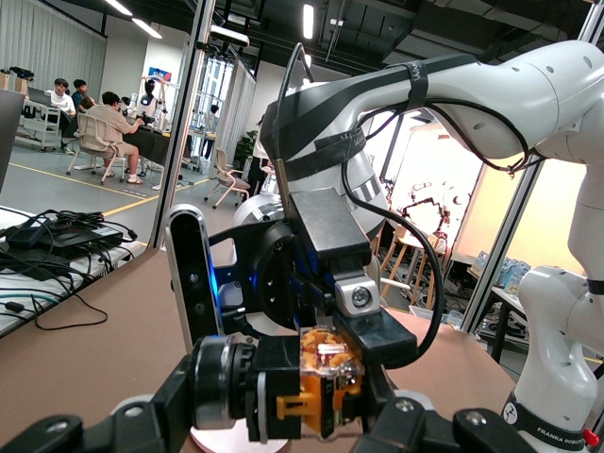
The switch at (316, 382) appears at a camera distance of 12 centimetres.
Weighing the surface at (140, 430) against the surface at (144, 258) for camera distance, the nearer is the surface at (140, 430).
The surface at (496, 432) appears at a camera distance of 10 centimetres.
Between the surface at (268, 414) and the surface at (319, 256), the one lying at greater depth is the surface at (319, 256).
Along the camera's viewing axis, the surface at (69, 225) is 119 centimetres out.
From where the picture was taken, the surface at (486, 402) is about 97 centimetres away.
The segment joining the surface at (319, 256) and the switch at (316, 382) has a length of 7 centimetres.
